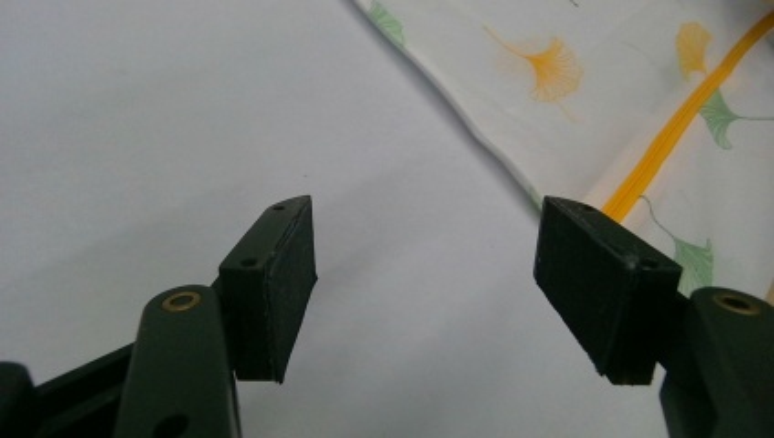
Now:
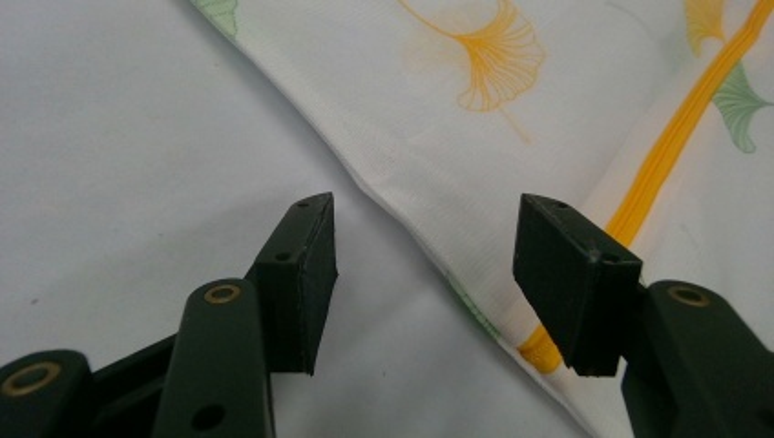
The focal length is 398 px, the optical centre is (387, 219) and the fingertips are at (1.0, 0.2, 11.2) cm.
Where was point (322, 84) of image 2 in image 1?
[449, 76]
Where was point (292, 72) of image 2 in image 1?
[434, 68]
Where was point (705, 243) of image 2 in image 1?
[694, 203]
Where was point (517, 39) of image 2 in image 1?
[564, 61]
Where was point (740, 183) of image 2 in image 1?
[720, 168]
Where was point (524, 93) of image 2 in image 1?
[571, 93]
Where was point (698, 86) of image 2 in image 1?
[688, 102]
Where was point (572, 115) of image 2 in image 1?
[602, 110]
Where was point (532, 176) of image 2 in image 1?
[578, 142]
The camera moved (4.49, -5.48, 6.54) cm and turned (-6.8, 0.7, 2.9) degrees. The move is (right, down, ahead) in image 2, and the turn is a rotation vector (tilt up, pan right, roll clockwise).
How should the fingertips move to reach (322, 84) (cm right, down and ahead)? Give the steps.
Same point in image 1: (449, 76)
Lens distortion: small
With the camera's turn undone = (449, 76) rotated by (6.8, -0.7, -2.9) degrees = (438, 17)
Shift in x = 438 - 322 = 116 px
Pixels from centre = 438 - 387 = 51 px
Depth = (focal length * move right - pixels from centre * move ahead) / shift = (398 * 4.49 - 51 * 6.54) / 116 = (1787.02 - 333.54) / 116 = 1453.48 / 116 = 12.5 cm
Right of the camera = (x - centre x) * depth / focal length = (322 - 387) * 12.5 / 398 = -2.0 cm
Down from the camera = (y - centre y) * depth / focal length = (84 - 219) * 12.5 / 398 = -4.2 cm
Offset = (right, down, depth) - fingertips = (-2.0, -4.2, 12.5) - (1.0, 0.2, 11.2) = (-3.0, -4.4, 1.3) cm
Between the fingers? no
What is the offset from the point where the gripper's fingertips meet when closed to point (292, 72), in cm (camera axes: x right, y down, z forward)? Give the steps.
Same point in image 1: (434, 68)
Lens distortion: small
With the camera's turn undone = (434, 68) rotated by (6.8, -0.7, -2.9) degrees = (422, 9)
Shift in x = 422 - 292 = 130 px
Pixels from centre = 422 - 387 = 35 px
Depth = (focal length * move right - pixels from centre * move ahead) / shift = (398 * 4.49 - 35 * 6.54) / 130 = (1787.02 - 228.9) / 130 = 1558.12 / 130 = 12.0 cm
Right of the camera = (x - centre x) * depth / focal length = (292 - 387) * 12.0 / 398 = -2.9 cm
Down from the camera = (y - centre y) * depth / focal length = (72 - 219) * 12.0 / 398 = -4.4 cm
Offset = (right, down, depth) - fingertips = (-2.9, -4.4, 12.0) - (1.0, 0.2, 11.2) = (-3.9, -4.6, 0.8) cm
Between the fingers? no
